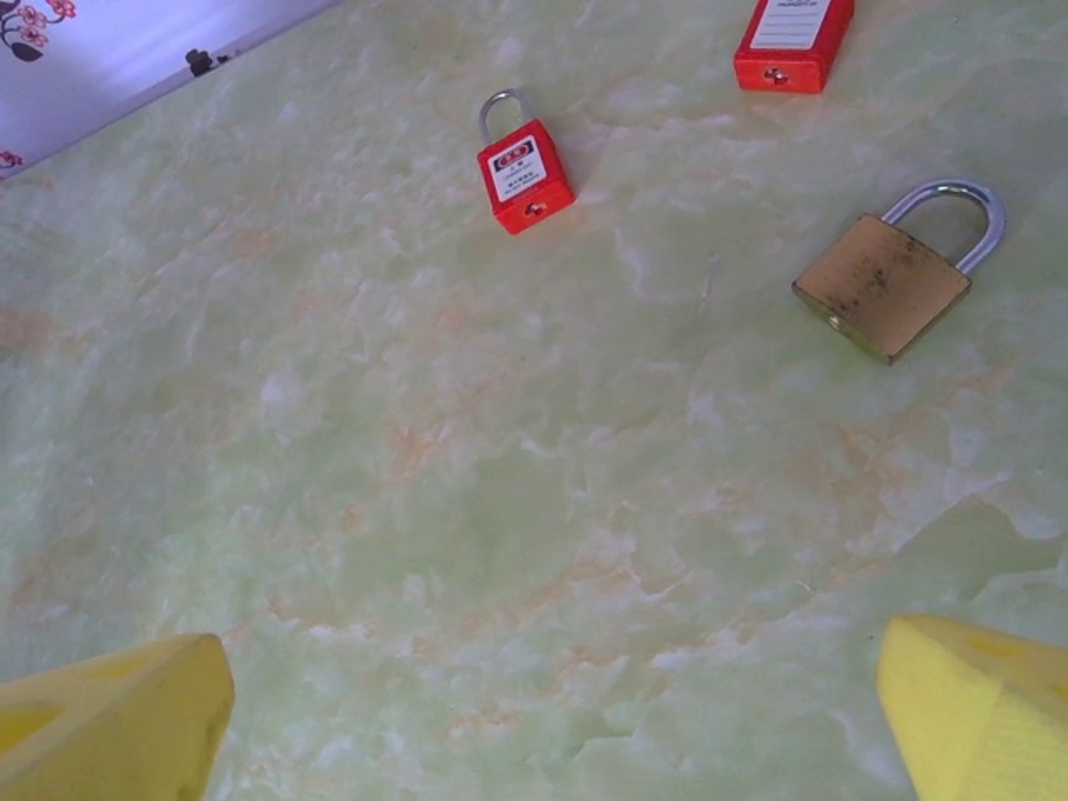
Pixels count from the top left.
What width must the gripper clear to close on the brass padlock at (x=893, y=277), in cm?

About 4.6 centimetres.

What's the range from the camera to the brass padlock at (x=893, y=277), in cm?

Close to 23.7 centimetres.

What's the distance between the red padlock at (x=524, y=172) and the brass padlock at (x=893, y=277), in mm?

Around 179 millimetres, point to point.

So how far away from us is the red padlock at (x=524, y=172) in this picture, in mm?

Somewhere near 327 millimetres.

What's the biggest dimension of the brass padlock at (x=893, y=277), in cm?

It comes to about 7.5 centimetres.

